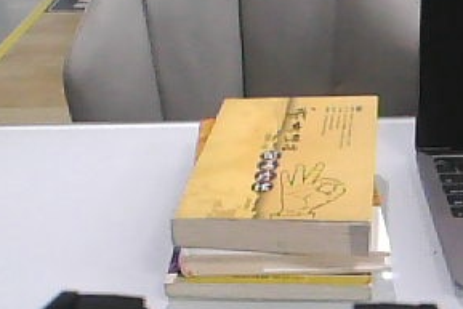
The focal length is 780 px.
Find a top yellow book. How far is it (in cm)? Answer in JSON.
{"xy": [285, 167], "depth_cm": 62.5}
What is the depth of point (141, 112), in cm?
107.3
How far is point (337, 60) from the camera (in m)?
1.08
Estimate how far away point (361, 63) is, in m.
1.05
